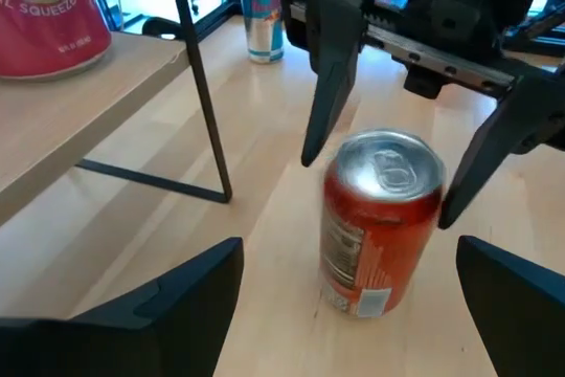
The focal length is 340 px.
**Question:** If someone denied that the black frame rail at column 138, row 177 is nearer the camera than the red beverage can at column 385, row 171, would they be wrong or right?
[A] right
[B] wrong
**Answer:** [A]

**Question:** Measuring how far the red beverage can at column 385, row 171 is from the black frame rail at column 138, row 177, with the tape's end hooked on the red beverage can at column 385, row 171, which way does the tape run across the photo: left or right?
[A] left
[B] right
**Answer:** [A]

**Question:** Comparing closeness to the camera, which of these claims is a mistake: the black frame rail at column 138, row 177 is nearer or the red beverage can at column 385, row 171 is nearer?
[A] the black frame rail is nearer
[B] the red beverage can is nearer
**Answer:** [A]

**Question:** Suppose the frame were flipped horizontally; would the red beverage can at column 385, row 171 then be rightward of the black frame rail at column 138, row 177?
[A] yes
[B] no
**Answer:** [B]

